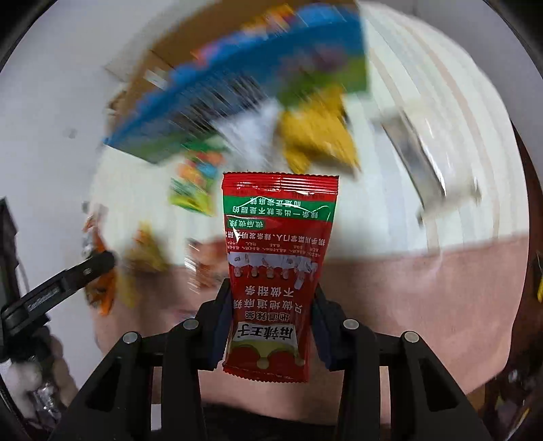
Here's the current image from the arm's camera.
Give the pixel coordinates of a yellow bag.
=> [319, 142]
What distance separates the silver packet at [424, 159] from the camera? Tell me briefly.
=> Close to 0.158 meters.
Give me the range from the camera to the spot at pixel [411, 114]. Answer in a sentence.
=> I'd estimate 0.163 meters.
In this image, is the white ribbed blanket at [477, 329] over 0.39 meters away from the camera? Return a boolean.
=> This image doesn't seem to have a white ribbed blanket in it.
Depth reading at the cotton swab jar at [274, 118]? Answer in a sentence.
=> I don't see any cotton swab jar in this image.
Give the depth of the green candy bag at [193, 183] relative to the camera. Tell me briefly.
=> Looks like 0.278 meters.
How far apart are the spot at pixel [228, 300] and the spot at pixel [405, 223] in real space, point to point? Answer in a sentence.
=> They're about 0.172 meters apart.
